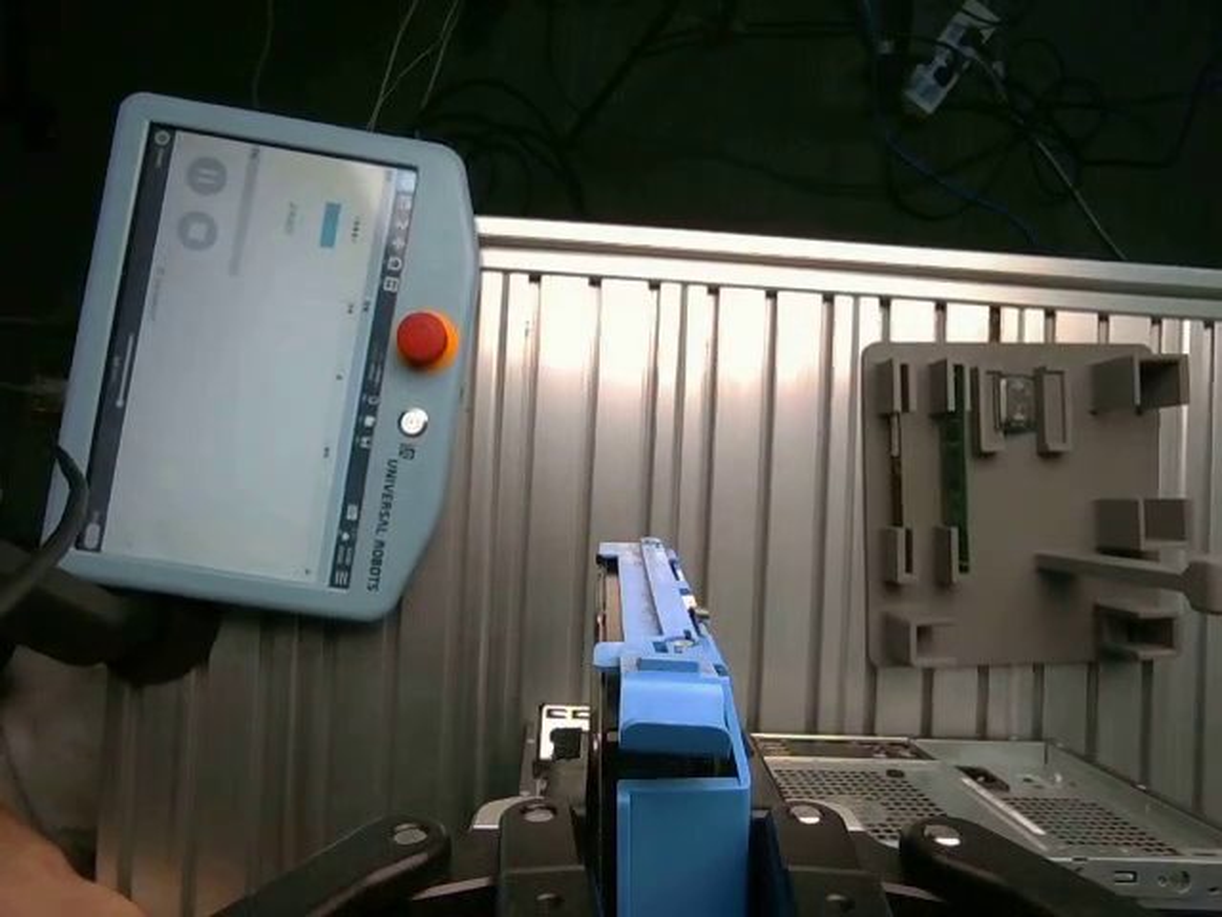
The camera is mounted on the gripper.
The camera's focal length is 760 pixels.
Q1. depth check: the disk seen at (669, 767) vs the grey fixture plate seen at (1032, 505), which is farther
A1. That's the grey fixture plate.

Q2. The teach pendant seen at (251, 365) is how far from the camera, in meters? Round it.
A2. Looks like 0.46 meters.

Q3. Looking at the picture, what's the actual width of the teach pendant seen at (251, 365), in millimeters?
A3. 227 millimeters or so.

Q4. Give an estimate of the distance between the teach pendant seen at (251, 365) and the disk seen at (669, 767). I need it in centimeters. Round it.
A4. It comes to 42 centimeters.

